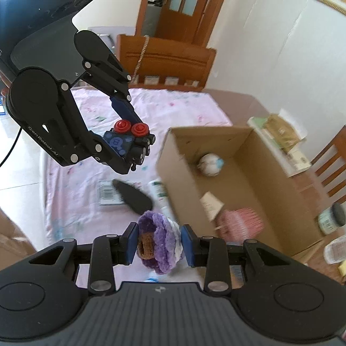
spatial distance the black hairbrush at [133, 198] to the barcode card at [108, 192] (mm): 47
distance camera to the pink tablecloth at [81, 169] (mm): 353
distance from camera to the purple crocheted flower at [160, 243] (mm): 131
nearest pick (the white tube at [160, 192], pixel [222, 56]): white tube at [160, 192]
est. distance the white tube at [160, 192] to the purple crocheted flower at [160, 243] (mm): 222
